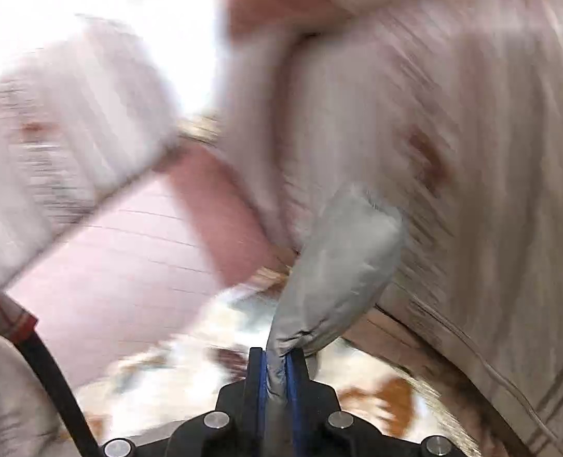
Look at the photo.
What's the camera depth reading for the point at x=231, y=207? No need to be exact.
About 492 millimeters
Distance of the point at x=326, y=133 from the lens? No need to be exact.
About 335 millimeters
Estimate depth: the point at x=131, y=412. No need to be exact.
About 350 millimeters
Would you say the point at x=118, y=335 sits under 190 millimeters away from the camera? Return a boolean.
False
